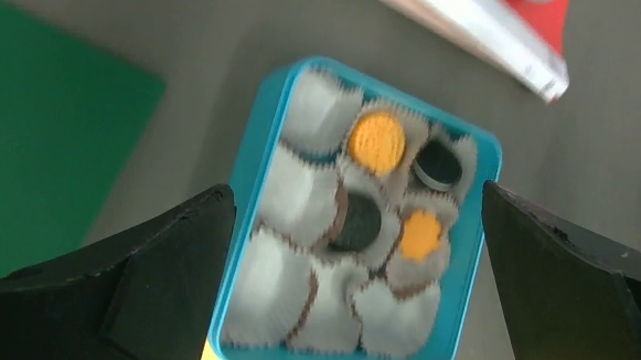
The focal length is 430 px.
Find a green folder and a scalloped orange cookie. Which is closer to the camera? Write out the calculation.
Green folder: pixel (74, 108), depth ≈ 23.6 cm
Scalloped orange cookie: pixel (377, 139), depth ≈ 32.8 cm
Depths: 23.6 < 32.8
Answer: green folder
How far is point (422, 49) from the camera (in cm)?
36.7
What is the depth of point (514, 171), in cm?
42.9
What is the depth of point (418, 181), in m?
0.337
